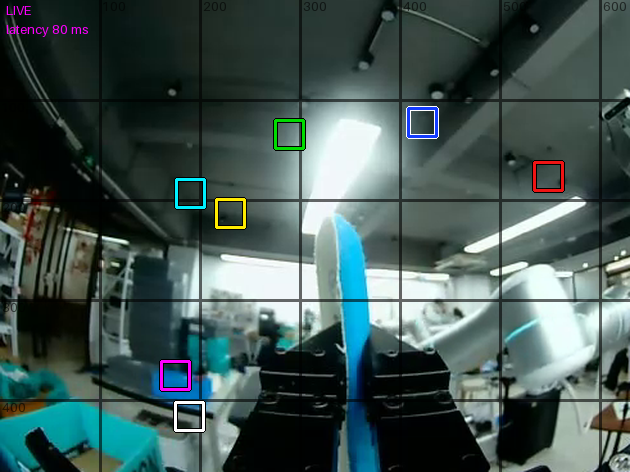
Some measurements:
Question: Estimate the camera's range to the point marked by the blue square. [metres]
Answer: 2.52 metres or so.

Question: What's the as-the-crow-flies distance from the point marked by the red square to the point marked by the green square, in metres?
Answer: Just about 3.71 metres.

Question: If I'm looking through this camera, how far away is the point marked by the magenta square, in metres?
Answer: It's roughly 1.18 metres from the lens.

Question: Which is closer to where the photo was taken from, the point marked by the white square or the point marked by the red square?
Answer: The closer one is the point marked by the white square.

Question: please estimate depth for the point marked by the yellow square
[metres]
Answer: It's roughly 5.86 metres from the lens.

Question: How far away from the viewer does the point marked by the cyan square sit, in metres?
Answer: The depth is 4.97 metres.

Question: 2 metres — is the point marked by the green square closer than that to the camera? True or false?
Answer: False

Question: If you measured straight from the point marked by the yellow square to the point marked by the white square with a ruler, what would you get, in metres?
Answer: It comes to 5.20 metres.

